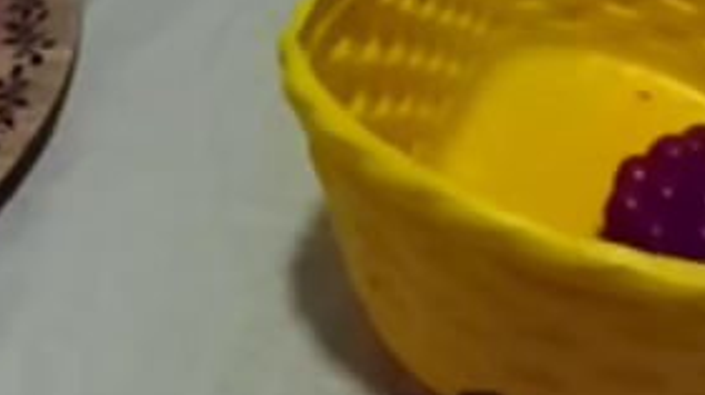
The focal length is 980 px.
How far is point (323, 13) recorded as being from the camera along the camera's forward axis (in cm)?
26.9

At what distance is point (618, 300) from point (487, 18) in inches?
7.98

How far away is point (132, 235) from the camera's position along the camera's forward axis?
0.345 meters

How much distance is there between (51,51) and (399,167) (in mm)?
236

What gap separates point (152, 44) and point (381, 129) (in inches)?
5.86

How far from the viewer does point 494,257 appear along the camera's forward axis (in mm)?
211

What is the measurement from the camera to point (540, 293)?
21.3cm

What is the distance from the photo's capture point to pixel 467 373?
254mm

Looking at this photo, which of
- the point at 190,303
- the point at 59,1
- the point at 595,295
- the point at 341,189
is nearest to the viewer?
the point at 595,295

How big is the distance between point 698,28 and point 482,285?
21.9 centimetres

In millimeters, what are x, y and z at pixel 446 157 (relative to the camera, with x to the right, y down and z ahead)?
(35, -15, 365)

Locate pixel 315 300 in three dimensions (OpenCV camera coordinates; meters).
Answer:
(-0.012, 0.034, 0.325)

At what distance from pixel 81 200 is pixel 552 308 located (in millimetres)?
205

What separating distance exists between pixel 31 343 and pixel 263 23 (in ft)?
0.606

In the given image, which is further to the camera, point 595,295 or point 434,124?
point 434,124

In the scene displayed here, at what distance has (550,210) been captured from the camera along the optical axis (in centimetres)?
35.1

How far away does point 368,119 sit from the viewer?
307 mm

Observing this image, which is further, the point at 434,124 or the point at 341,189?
the point at 434,124

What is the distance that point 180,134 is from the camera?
0.381 metres

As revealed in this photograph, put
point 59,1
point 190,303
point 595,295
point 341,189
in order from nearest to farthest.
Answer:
point 595,295 < point 341,189 < point 190,303 < point 59,1

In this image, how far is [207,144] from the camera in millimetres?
376

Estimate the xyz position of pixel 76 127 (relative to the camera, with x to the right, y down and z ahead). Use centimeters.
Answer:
(-11.1, -2.8, 38.2)
